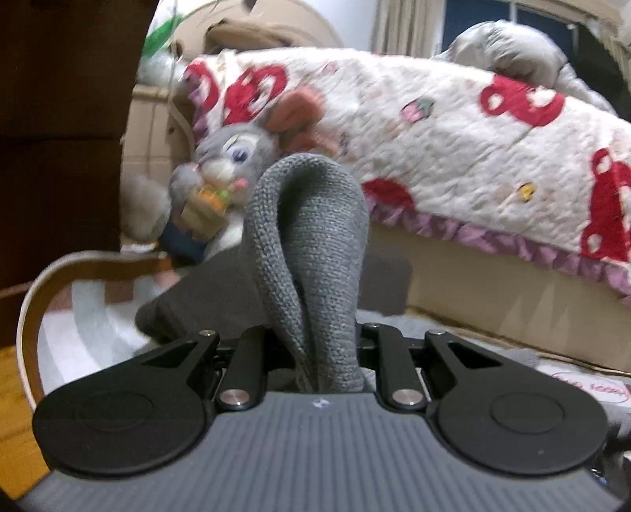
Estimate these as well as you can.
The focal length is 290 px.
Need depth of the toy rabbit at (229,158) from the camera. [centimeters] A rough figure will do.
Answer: 57 cm.
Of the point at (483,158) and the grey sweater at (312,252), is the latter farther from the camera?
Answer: Nope.
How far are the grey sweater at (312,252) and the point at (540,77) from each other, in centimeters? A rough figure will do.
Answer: 77 cm.
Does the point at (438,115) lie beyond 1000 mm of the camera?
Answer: Nope.
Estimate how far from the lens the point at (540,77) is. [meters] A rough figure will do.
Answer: 0.46 m.
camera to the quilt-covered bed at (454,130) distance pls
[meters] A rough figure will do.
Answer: 0.52 m.
